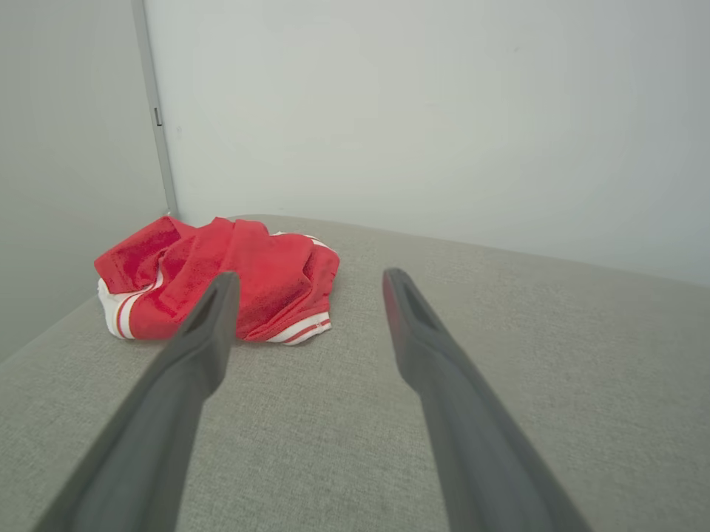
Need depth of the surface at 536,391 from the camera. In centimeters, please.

About 27.3 cm from the camera.

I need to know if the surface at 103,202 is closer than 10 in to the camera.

No.

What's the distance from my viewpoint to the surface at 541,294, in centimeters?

Roughly 39.4 cm.

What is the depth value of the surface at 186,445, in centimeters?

Looks like 6.8 cm.

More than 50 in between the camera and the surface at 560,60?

No.

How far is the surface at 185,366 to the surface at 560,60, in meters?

Close to 0.664 m.

